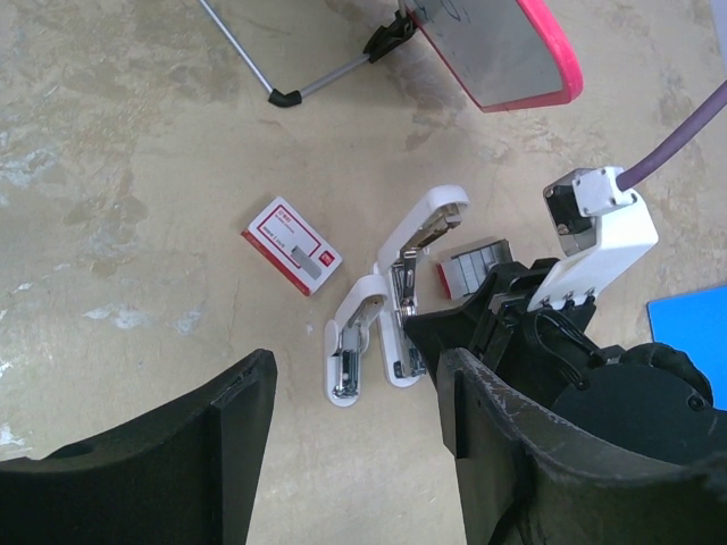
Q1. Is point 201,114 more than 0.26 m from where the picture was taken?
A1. yes

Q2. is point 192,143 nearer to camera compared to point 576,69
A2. no

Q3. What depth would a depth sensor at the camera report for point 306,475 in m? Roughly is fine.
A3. roughly 0.36 m

